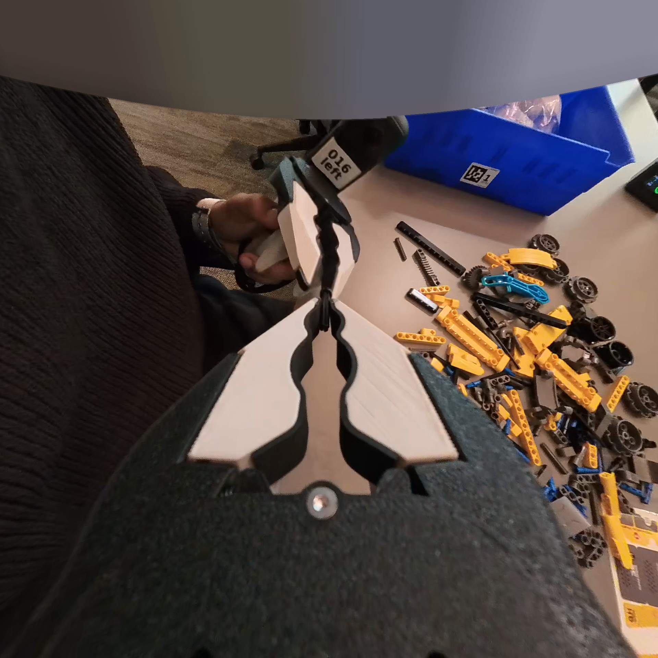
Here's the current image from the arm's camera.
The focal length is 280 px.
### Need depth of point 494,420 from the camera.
about 271 mm

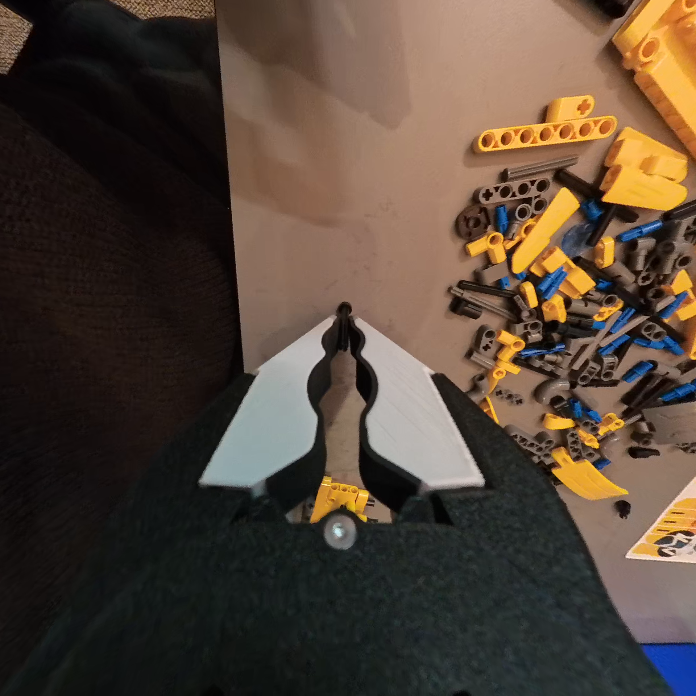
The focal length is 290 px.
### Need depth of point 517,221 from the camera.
about 138 mm

